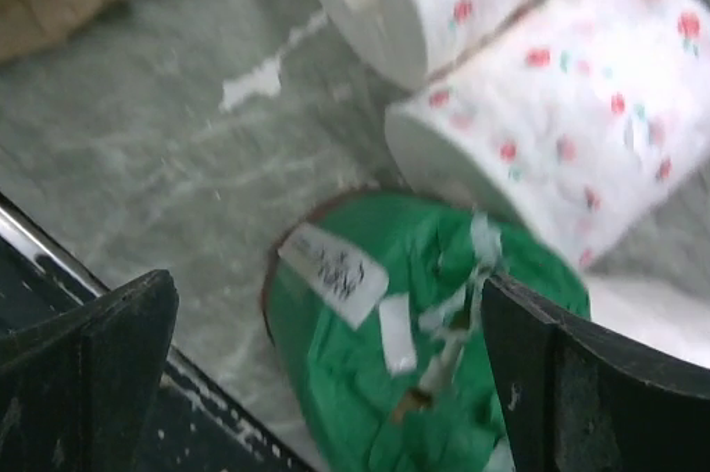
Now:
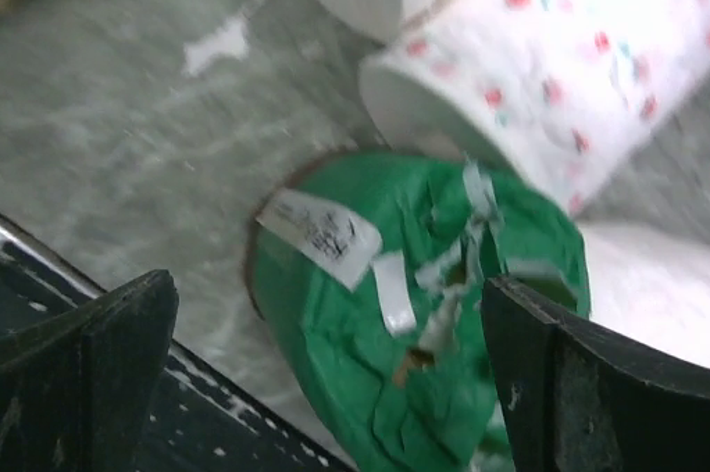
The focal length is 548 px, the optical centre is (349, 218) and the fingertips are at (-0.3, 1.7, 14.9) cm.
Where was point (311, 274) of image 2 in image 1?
[320, 309]
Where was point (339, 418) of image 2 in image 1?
[336, 451]
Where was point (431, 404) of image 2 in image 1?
[426, 445]
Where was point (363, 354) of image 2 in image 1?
[363, 391]
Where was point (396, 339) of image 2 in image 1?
[396, 379]
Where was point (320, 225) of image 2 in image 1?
[332, 263]
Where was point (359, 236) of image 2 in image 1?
[367, 277]
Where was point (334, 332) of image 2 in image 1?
[337, 367]
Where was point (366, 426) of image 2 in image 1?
[361, 461]
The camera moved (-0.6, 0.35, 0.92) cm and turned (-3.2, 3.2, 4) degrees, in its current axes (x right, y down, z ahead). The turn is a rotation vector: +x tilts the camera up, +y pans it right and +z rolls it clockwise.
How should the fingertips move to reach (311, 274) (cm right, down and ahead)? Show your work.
In image 1: (320, 309)
Lens distortion: small
Without the rotation = (320, 309) rotated by (3.2, -3.2, -4) degrees = (295, 281)
Parallax in x = 295 - 311 = -16 px
Pixels from centre = 295 - 349 = -54 px
Depth = (focal length × move right - pixels from centre × move ahead) / parallax = (548 × (-0.6) - (-54) × 0.92) / (-16) = (-328.8 - (-49.68)) / (-16) = -279.12 / (-16) = 17.4 cm
Right of the camera = (x - centre x) × depth / focal length = (311 - 349) × 17.4 / 548 = -1.2 cm
Down from the camera = (y - centre y) × depth / focal length = (274 - 218) × 17.4 / 548 = 1.8 cm
From the fingertips = (right, down, depth) - fingertips = (-1.2, 1.8, 17.4) - (-0.3, 1.7, 14.9) = (-0.9, 0.1, 2.5) cm
If I closed now, would that point be between the fingertips? no
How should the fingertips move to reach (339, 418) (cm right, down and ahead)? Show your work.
In image 1: (336, 451)
Lens distortion: small
Without the rotation = (336, 451) rotated by (3.2, -3.2, -4) degrees = (321, 417)
Parallax in x = 321 - 339 = -18 px
Pixels from centre = 321 - 349 = -28 px
Depth = (focal length × move right - pixels from centre × move ahead) / parallax = (548 × (-0.6) - (-28) × 0.92) / (-18) = (-328.8 - (-25.76)) / (-18) = -303.04 / (-18) = 16.8 cm
Right of the camera = (x - centre x) × depth / focal length = (339 - 349) × 16.8 / 548 = -0.3 cm
Down from the camera = (y - centre y) × depth / focal length = (418 - 218) × 16.8 / 548 = 6.1 cm
From the fingertips = (right, down, depth) - fingertips = (-0.3, 6.1, 16.8) - (-0.3, 1.7, 14.9) = (0.0, 4.4, 1.9) cm
If I closed now, would that point be between the fingertips? no
